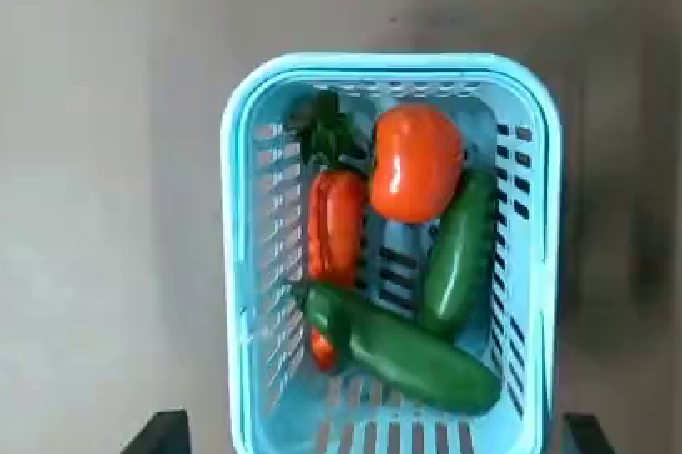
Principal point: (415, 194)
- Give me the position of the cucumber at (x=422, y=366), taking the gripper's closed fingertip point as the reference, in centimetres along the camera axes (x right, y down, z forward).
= (1.4, 7.1, 31.6)
